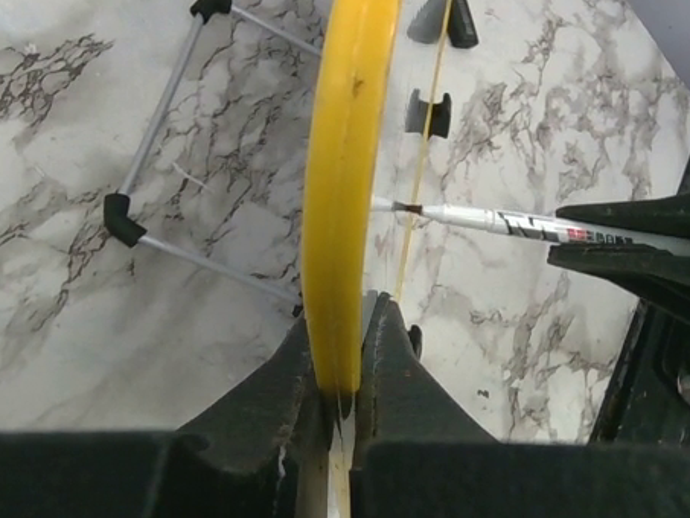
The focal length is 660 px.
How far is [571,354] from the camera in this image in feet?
1.518

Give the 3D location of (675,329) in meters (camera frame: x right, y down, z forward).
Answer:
(0.273, 0.059, 0.530)

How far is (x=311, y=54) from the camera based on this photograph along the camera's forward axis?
399 millimetres

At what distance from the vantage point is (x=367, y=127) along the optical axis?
75 millimetres

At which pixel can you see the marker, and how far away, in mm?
(491, 223), 258 mm

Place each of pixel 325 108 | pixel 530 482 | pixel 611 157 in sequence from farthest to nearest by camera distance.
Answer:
pixel 611 157
pixel 325 108
pixel 530 482

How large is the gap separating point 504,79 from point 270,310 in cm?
29.5

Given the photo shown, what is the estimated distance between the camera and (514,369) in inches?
16.73

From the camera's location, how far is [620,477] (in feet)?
0.106

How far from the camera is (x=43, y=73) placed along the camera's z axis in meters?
0.300

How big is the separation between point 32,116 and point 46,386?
0.384 feet

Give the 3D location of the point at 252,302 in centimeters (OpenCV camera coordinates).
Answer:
(-4.5, 2.1, 33.0)

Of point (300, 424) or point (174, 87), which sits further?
point (174, 87)

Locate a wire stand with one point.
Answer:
(162, 111)

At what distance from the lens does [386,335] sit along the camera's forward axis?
0.388 ft

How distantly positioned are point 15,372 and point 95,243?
62 mm

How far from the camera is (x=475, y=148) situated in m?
0.468

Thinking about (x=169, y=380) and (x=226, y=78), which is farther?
(x=226, y=78)

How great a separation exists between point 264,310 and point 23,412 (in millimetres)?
115
